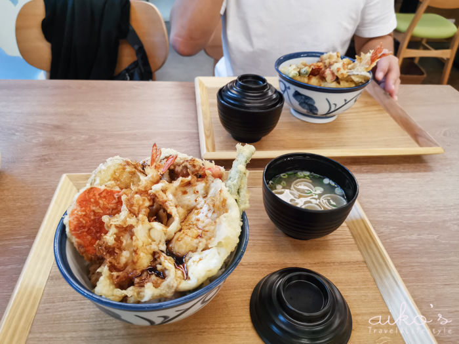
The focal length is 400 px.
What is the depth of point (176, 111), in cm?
69.5
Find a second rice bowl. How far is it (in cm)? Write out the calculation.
Pixel: (313, 94)
Opposite edges: (275, 67), (345, 110)
Size in pixels = √((345 − 275)² + (110 − 67)²) = 82 px
Actual size ≈ 13.5 cm
Distance = focal length × actual size ÷ size in pixels = 400 × 13.5 ÷ 82 = 65.9 cm
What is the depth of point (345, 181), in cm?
47.7
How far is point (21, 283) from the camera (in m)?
0.412
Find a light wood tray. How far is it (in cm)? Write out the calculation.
Pixel: (322, 139)
Opposite edges: (199, 122), (442, 149)
Size in pixels = √((442 − 199)² + (149 − 122)²) = 244 px
Actual size ≈ 40.9 cm
Distance = focal length × actual size ÷ size in pixels = 400 × 40.9 ÷ 244 = 67.0 cm
